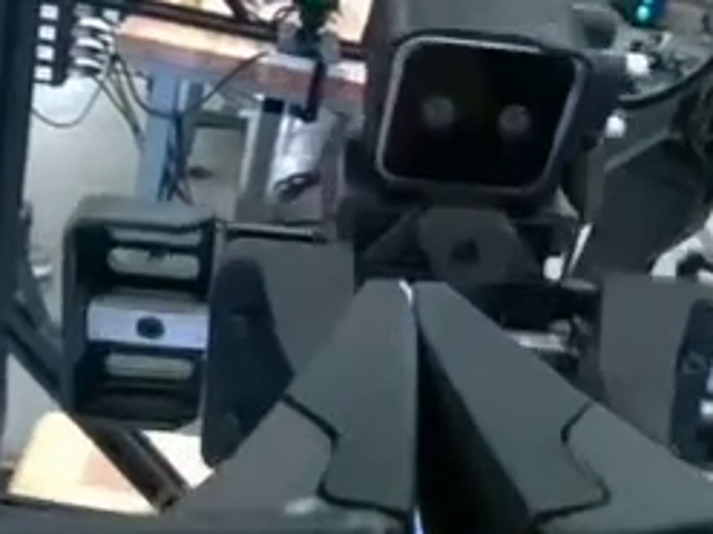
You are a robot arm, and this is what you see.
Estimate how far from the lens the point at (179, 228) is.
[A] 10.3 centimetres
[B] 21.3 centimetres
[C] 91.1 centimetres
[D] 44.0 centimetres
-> [B]
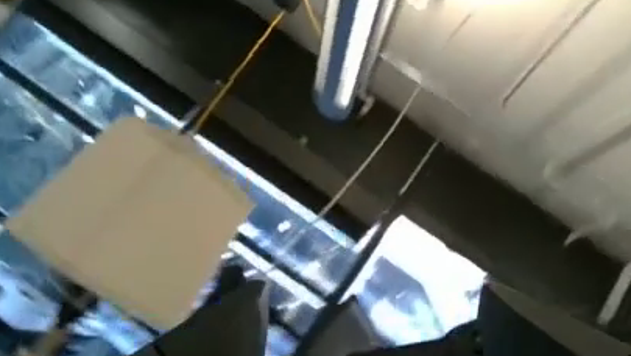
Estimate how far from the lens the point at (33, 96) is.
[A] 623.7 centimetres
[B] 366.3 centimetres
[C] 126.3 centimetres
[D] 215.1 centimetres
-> [B]
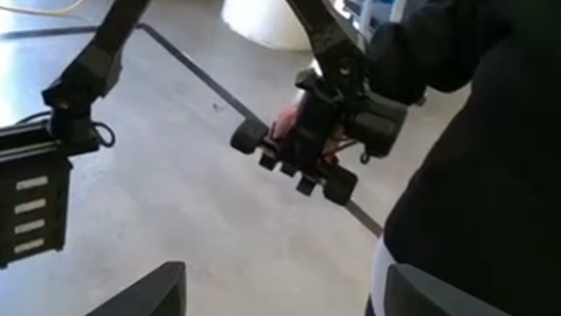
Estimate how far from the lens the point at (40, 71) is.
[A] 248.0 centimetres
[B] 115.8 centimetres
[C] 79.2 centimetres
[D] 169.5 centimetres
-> [A]
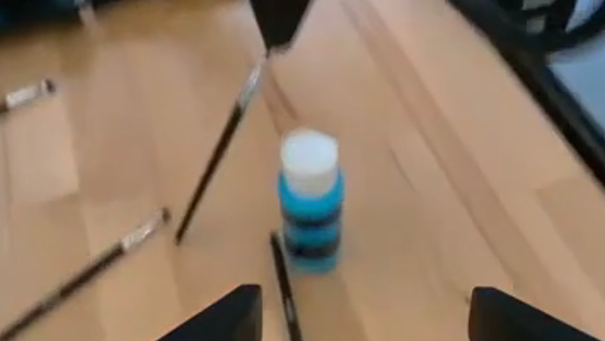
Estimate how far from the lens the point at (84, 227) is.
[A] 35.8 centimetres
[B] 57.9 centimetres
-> [A]
